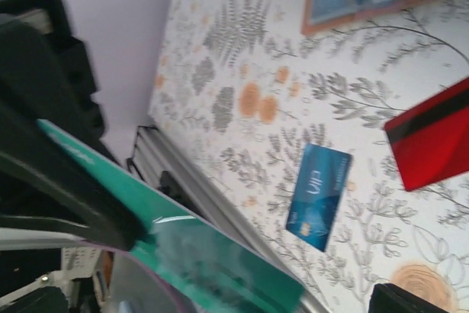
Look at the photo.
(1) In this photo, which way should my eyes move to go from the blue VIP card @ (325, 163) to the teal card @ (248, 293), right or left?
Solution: left
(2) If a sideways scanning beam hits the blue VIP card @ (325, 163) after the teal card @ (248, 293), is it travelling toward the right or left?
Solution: right
